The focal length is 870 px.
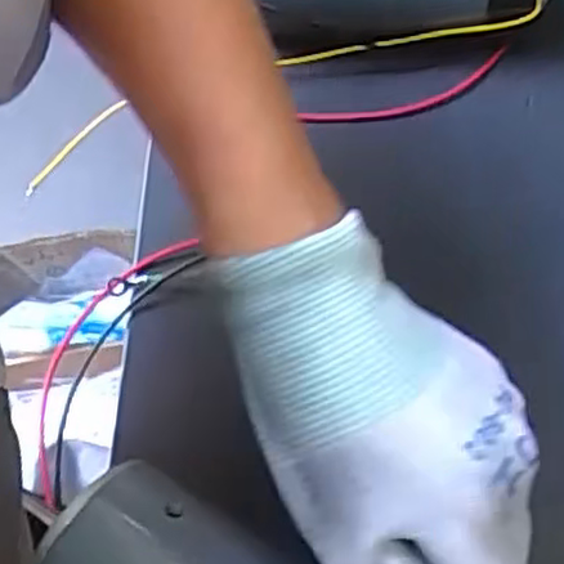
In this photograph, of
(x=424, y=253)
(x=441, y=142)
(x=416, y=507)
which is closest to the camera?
(x=416, y=507)

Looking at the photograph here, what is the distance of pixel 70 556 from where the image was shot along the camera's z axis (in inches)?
11.02

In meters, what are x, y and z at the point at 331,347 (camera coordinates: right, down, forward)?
(0.014, 0.018, 0.251)

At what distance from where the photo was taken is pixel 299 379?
0.25 m

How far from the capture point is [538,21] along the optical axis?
49.1cm

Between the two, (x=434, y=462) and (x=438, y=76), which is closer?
(x=434, y=462)

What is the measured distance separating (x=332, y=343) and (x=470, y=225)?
183mm

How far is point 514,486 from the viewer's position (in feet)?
0.83

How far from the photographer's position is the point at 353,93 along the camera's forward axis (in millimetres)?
498

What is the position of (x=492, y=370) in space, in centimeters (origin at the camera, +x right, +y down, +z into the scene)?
(6.7, 2.8, 28.0)

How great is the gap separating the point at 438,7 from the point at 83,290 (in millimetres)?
592

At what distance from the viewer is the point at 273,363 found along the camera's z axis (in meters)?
0.25

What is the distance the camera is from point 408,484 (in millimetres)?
242

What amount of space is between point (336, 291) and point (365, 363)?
2.2cm

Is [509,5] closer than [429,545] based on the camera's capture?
No

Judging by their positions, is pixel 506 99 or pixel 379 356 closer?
pixel 379 356

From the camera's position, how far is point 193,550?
0.938 feet

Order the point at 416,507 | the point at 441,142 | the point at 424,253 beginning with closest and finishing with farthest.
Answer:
the point at 416,507, the point at 424,253, the point at 441,142

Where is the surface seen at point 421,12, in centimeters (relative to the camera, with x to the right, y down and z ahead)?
(7.6, -14.6, 46.6)

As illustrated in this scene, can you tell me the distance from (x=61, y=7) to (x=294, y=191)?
129mm

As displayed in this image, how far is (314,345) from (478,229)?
0.19m

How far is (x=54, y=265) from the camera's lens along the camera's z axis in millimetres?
917

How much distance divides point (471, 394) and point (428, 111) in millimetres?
246
